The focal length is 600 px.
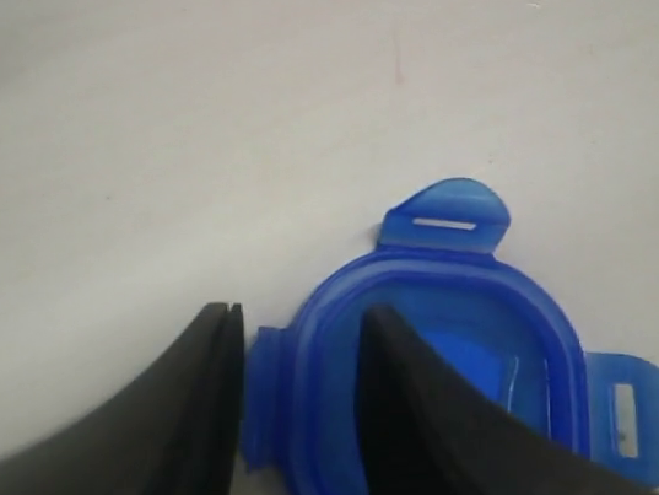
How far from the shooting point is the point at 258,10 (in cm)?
18.2

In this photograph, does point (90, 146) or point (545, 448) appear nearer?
point (545, 448)

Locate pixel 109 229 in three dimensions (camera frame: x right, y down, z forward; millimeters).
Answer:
(-60, -5, 163)

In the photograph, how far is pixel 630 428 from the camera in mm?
165

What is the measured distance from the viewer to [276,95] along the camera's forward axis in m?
0.178

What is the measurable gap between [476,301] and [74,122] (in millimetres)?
123

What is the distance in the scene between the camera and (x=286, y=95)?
0.178m

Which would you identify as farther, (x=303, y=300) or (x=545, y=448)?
(x=303, y=300)

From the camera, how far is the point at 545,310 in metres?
0.168

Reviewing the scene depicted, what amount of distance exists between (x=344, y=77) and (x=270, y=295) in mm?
70

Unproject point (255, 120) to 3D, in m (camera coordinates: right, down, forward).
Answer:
(-0.022, -0.037, 0.175)

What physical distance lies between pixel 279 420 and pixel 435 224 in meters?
0.067

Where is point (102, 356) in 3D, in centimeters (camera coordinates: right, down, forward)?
(-5.9, 2.8, 15.7)

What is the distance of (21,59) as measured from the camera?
0.169 metres

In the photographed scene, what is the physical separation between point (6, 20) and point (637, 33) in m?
0.194

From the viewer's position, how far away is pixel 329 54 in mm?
183

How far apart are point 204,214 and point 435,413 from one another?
103 mm

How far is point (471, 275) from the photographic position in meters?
0.168

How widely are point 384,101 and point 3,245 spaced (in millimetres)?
114

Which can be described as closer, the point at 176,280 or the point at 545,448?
the point at 545,448

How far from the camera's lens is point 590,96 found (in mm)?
189
